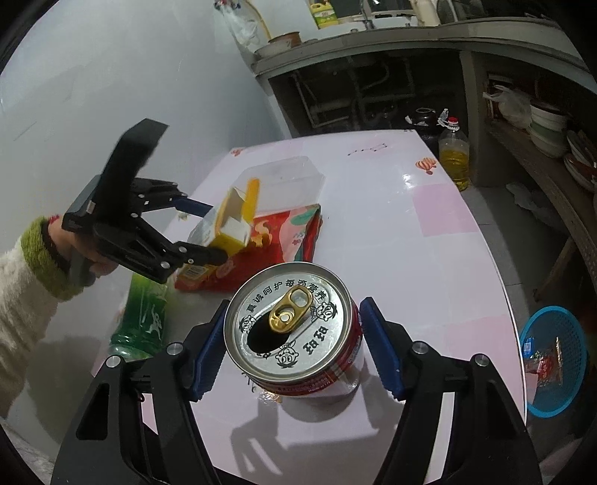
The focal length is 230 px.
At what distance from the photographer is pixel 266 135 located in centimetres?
104.6

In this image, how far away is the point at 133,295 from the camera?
0.753ft

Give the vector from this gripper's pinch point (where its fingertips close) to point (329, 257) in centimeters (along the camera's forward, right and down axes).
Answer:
(12.3, 3.6, -2.4)

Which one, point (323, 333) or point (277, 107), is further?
point (277, 107)

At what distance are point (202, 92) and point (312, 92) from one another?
0.975 m

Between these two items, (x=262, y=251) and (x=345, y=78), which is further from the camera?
(x=345, y=78)

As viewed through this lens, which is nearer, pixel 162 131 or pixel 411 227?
pixel 162 131

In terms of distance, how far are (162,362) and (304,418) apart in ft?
0.436

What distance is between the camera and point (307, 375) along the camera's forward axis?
78mm

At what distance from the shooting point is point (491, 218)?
693 millimetres

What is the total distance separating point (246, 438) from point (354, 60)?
1331 mm

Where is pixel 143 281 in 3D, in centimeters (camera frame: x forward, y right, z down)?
(24.7, -19.7, 4.5)

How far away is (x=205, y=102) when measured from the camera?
24.70 inches

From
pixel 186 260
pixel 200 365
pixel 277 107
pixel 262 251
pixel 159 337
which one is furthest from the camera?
pixel 277 107

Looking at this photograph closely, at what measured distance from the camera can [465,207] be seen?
225mm

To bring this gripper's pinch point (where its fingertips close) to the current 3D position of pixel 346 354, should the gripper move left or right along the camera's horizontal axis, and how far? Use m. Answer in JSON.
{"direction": "right", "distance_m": 0.020}

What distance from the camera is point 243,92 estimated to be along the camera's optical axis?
0.842 metres

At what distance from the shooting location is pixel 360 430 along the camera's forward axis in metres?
0.122

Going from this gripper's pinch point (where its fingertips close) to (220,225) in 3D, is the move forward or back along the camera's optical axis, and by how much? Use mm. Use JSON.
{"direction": "forward", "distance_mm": 72}

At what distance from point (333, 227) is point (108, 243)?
9.69 inches

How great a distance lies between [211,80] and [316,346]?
3.008ft

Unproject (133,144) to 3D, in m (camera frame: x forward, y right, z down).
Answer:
(0.121, -0.116, -0.073)

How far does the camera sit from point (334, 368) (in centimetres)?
8.5

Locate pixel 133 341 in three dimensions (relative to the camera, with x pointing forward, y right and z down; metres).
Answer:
(0.180, -0.170, 0.099)

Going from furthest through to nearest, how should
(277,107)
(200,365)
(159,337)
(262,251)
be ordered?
(277,107) → (262,251) → (159,337) → (200,365)

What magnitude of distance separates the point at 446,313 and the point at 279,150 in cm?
52.6

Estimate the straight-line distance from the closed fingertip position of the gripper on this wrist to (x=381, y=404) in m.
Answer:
0.101
